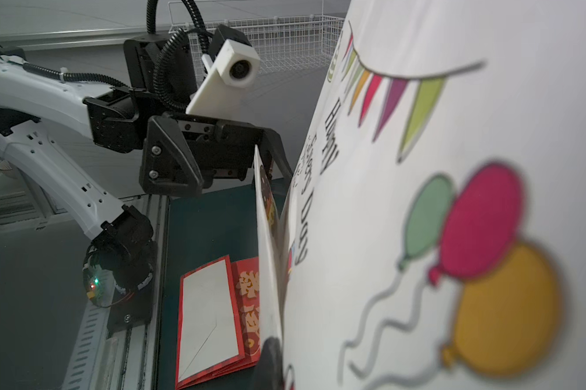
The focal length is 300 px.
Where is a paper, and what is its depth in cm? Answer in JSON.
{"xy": [211, 346], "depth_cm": 46.2}
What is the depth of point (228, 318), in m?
0.49
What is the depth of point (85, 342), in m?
0.49
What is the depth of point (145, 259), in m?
0.58
